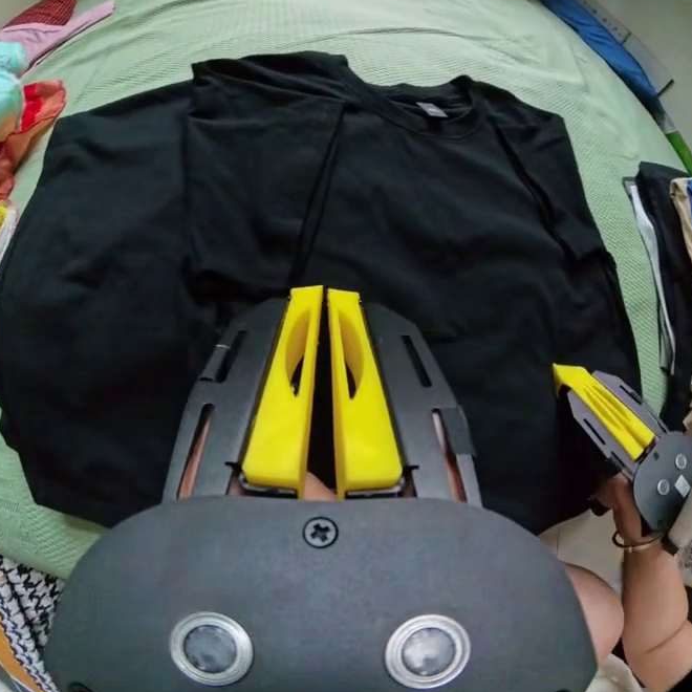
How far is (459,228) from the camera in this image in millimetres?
278

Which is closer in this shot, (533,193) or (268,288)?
(268,288)

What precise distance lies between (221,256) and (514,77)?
0.64 meters

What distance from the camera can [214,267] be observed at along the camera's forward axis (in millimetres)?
193

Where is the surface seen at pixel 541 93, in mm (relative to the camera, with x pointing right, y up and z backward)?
(406, 477, -366)

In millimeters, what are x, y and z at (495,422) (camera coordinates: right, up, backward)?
(143, -75, -260)

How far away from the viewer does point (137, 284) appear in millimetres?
186

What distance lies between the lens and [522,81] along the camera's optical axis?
36.4 centimetres

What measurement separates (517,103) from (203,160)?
0.48 metres

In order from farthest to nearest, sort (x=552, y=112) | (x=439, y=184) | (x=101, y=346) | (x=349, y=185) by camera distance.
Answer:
(x=552, y=112), (x=439, y=184), (x=349, y=185), (x=101, y=346)

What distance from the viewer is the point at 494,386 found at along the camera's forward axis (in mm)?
262

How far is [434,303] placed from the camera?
0.823 ft

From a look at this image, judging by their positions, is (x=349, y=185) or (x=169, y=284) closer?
(x=169, y=284)

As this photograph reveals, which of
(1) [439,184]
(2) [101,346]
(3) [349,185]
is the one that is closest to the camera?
(2) [101,346]

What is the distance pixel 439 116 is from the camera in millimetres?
286

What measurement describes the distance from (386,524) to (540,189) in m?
0.44

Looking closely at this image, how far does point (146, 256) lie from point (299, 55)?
280 millimetres

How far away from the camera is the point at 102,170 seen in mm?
189

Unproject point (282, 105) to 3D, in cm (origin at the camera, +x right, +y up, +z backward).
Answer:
(-5.9, 23.3, -22.0)

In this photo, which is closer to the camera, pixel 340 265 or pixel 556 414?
pixel 340 265

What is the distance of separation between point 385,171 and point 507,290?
177 millimetres

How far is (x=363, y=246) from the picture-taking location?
0.757 ft

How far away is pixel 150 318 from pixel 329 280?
5.53 inches
